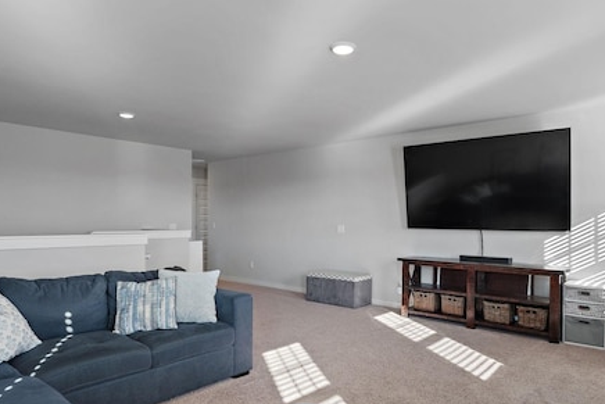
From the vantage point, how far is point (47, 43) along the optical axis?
2.94 meters

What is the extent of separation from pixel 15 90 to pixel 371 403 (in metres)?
3.96

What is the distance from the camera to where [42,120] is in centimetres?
514

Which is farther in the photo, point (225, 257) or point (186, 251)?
point (225, 257)

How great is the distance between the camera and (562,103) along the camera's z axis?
4089mm

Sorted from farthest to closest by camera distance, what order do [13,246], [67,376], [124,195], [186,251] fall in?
1. [124,195]
2. [186,251]
3. [13,246]
4. [67,376]

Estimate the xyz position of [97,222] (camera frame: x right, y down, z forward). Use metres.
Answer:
(-2.78, 0.31, 6.02)

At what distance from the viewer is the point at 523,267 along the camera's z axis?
4.31m

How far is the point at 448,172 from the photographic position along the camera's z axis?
16.3 ft

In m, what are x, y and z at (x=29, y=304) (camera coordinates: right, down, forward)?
(-1.73, 0.66, 2.78)

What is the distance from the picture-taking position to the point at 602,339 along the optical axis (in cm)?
373

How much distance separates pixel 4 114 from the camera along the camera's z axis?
4.91 m

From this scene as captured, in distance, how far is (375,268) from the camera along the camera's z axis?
19.4 feet

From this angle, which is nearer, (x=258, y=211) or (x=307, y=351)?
(x=307, y=351)

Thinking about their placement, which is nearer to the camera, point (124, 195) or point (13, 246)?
point (13, 246)

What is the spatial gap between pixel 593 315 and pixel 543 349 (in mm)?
560

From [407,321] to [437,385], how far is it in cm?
195

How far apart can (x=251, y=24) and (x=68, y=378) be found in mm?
2222

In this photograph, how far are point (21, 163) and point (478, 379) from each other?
5567 millimetres

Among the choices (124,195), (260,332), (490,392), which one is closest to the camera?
(490,392)

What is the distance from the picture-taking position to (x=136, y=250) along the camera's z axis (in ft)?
13.5

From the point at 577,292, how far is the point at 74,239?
15.0ft

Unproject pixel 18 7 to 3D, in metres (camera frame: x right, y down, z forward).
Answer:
(-1.51, -1.03, 2.48)
